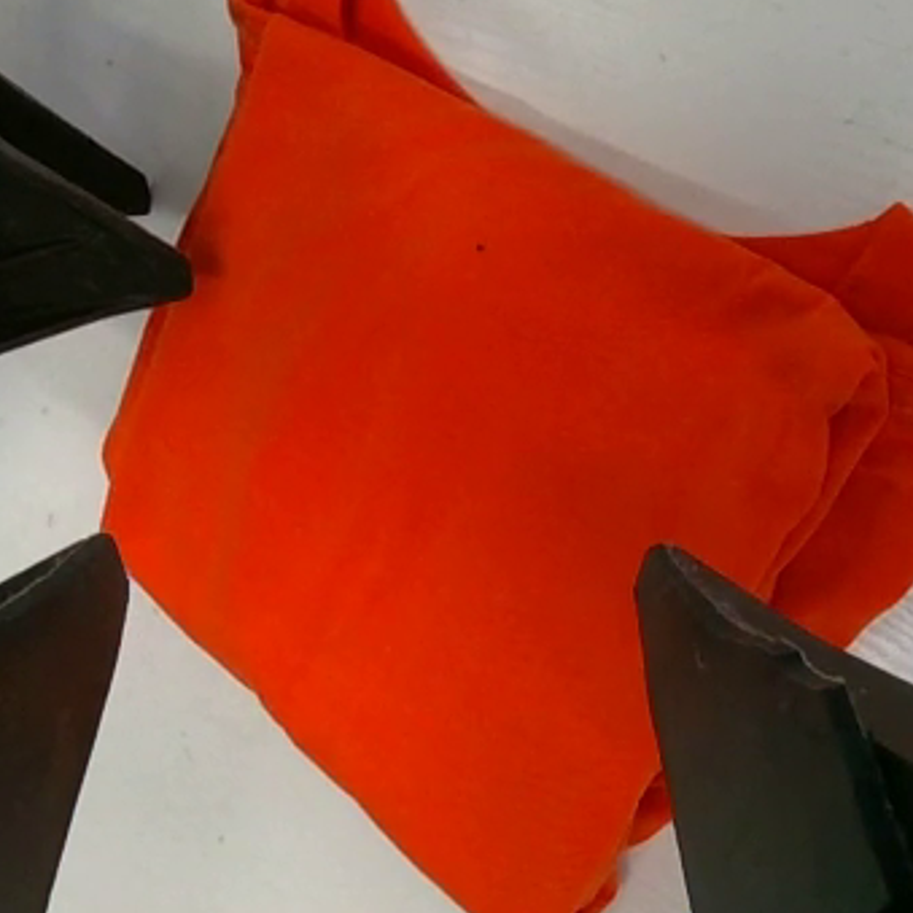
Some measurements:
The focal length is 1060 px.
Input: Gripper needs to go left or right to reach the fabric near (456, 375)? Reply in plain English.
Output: To line up with the fabric near (456, 375), the gripper must shift right.
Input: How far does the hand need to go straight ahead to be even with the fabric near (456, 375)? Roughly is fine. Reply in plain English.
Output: The axial distance from the jaws to the fabric near (456, 375) is 4 inches.
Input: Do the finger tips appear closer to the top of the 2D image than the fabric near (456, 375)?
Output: No.
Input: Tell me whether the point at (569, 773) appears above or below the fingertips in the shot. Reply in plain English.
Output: The point at (569, 773) appears below the fingertips in the shot.
